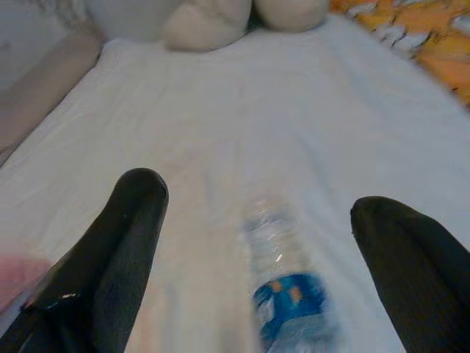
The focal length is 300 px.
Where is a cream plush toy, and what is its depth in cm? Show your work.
Position in the image: (201, 25)
Edge pixels: (165, 25), (317, 25)
Apparent size = 317 − 165 = 152 px
Real size ≈ 43.7 cm
Depth = focal length × real size ÷ apparent size = 300 × 43.7 ÷ 152 = 86.2 cm
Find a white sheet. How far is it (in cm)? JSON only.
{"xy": [317, 115], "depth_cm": 50.4}
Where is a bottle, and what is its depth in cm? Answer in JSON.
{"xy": [291, 301], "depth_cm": 23.6}
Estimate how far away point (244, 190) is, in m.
0.40
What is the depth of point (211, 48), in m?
0.86
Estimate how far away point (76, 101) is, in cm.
72.0
